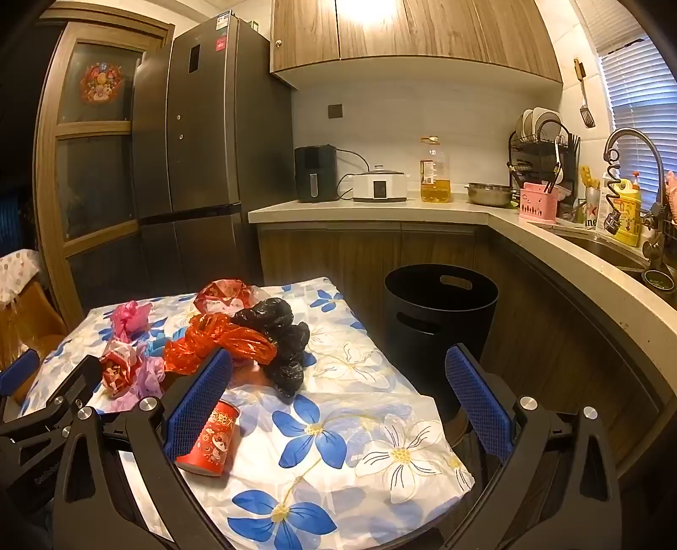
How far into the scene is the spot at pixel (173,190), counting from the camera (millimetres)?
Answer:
988 mm.
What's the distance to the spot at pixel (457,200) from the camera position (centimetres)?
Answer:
Somewhere near 128.0 cm.
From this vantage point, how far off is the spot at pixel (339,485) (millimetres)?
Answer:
About 205 mm.
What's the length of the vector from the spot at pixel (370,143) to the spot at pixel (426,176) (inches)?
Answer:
approx 16.5 in
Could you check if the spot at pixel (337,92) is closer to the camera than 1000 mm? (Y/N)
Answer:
N
